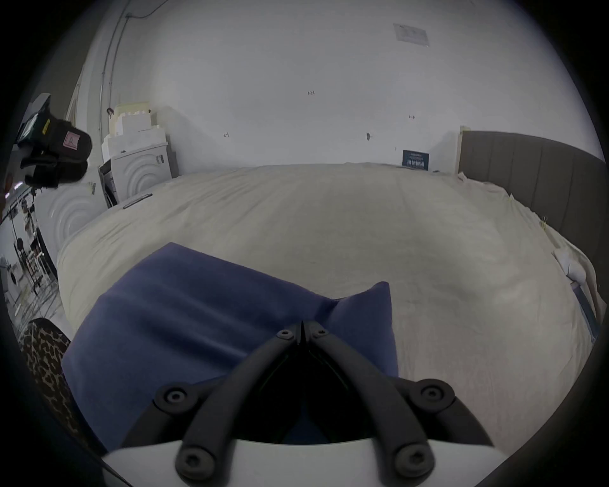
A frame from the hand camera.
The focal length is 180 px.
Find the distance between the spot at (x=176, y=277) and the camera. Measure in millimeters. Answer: 152 mm
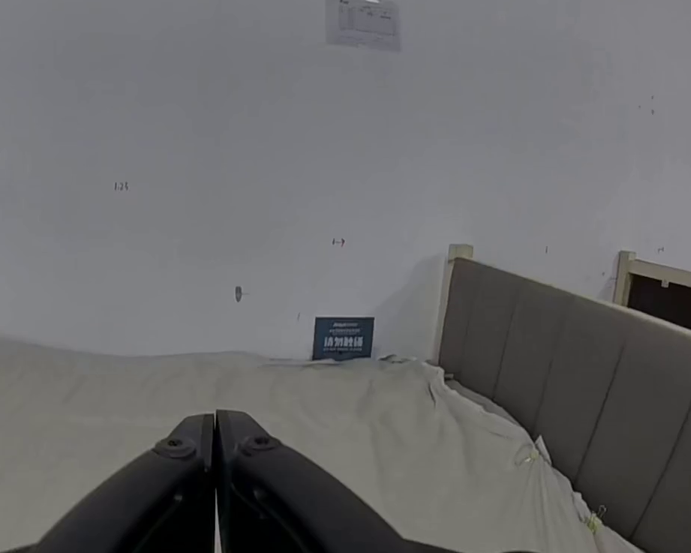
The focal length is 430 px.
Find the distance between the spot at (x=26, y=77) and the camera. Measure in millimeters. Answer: 869 mm
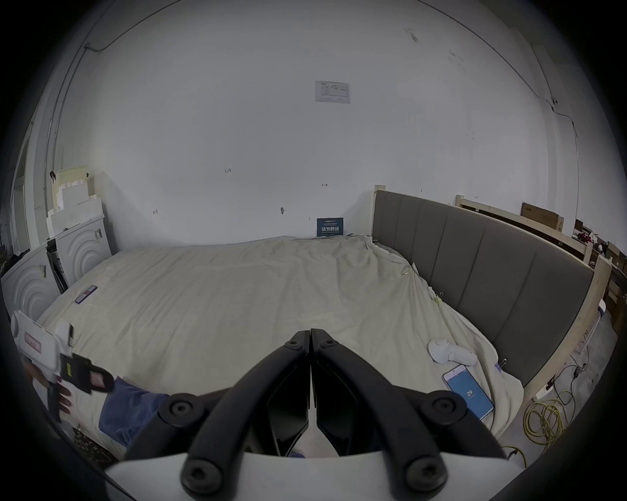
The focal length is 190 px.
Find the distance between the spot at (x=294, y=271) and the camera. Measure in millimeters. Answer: 737 mm
